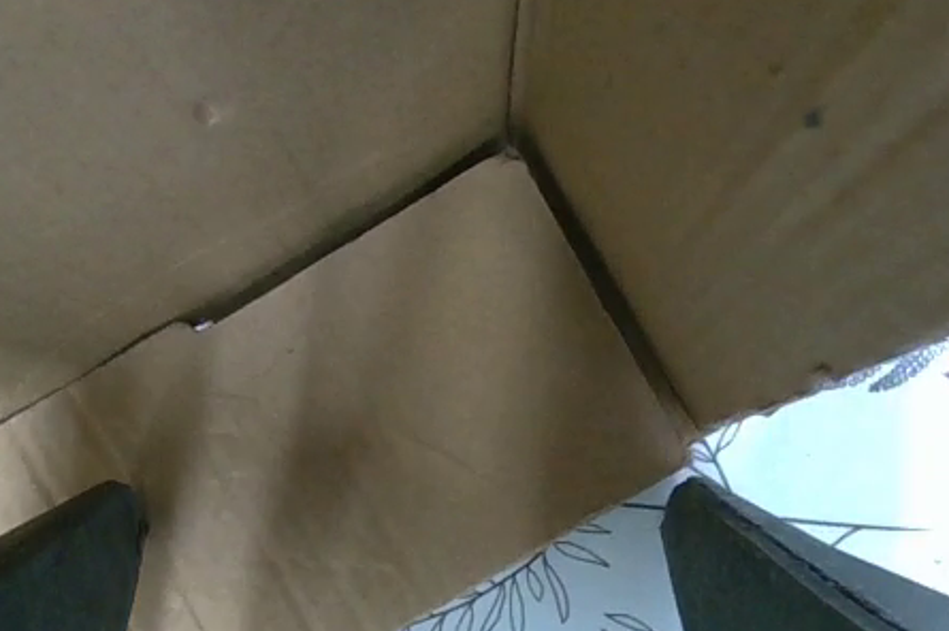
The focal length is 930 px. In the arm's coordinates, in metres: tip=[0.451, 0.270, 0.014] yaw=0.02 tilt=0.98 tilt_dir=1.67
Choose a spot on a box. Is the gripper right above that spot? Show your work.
Box: pixel (306, 197)
Going straight down, the gripper lands at: (400, 501)
Gap right in the image ≈ -0.010 m
Gap up in the image ≈ 0.044 m
Image right, in the arm's axes = (cos(yaw), sin(yaw)) = (cos(0.02), sin(0.02)) = (1.000, 0.020)
Image up, in the arm's axes = (-sin(yaw), cos(yaw)) = (-0.020, 1.000)
Move = gap right × image right + gap up × image up = -0.010 × (1.000, 0.020) + 0.044 × (-0.020, 1.000) = (-0.011, 0.044) m
Target = tip + move = (0.451, 0.270) + (-0.011, 0.044) = (0.440, 0.314) m
Distance to move = √((-0.011)² + 0.044²) = 0.045 m
Lined up (within 0.02 m)? 0.045 ≥ 0.02, so no
